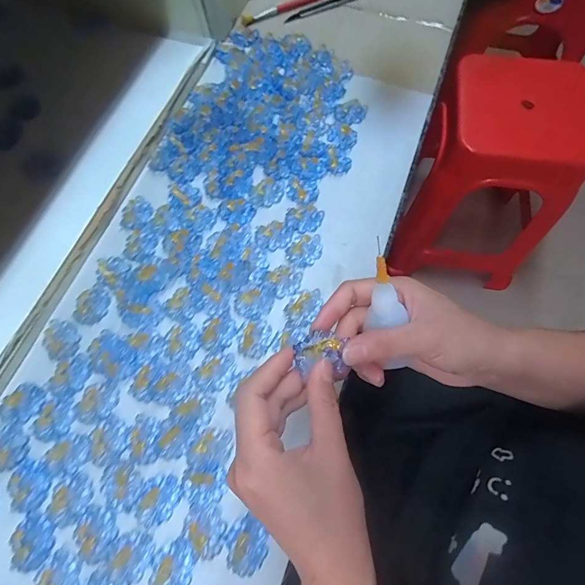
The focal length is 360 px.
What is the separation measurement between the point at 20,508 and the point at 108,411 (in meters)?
0.090

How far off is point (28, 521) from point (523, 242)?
997 millimetres

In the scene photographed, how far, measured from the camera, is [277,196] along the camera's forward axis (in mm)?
381

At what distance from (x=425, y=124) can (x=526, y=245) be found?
24.06 inches

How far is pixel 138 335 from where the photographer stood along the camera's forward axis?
0.328m

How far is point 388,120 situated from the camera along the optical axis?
1.349ft

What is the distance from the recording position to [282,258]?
35.2 centimetres

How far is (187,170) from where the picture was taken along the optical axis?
1.288 ft

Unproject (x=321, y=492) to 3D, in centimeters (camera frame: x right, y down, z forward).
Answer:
(1.4, 9.7, 17.3)

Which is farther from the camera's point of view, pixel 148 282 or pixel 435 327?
pixel 148 282

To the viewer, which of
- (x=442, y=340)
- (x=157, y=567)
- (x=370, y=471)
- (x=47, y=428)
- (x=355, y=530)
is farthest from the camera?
(x=370, y=471)

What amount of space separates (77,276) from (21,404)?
121 millimetres

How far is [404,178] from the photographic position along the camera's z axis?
15.13 inches

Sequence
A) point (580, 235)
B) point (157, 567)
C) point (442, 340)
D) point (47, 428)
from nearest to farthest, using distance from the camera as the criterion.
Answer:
1. point (442, 340)
2. point (157, 567)
3. point (47, 428)
4. point (580, 235)

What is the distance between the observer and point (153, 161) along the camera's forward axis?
0.394 meters

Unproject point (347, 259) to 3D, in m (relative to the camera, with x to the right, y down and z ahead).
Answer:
(0.054, -0.032, 0.353)

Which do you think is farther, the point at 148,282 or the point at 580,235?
the point at 580,235

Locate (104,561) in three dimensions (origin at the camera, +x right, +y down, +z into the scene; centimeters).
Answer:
(-14.0, 20.0, 26.7)

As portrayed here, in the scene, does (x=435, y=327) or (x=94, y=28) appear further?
(x=94, y=28)

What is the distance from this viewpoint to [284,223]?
366 millimetres

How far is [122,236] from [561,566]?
0.420 metres

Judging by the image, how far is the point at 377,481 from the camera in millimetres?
344
